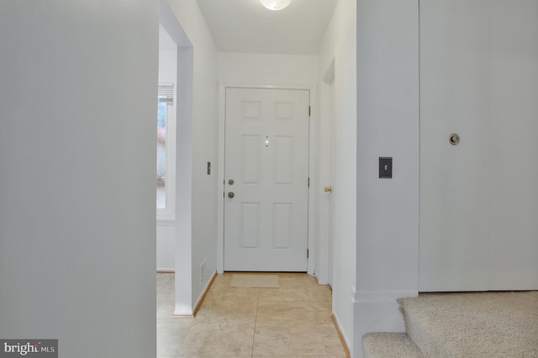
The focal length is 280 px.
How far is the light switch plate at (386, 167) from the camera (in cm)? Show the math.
Endpoints: (385, 156), (385, 178)
Actual size: about 12.3 cm
Size in the image = 178 - 156 = 22 px
Depth = focal length * actual size / size in the image = 280 * 12.3 / 22 = 156.5 cm
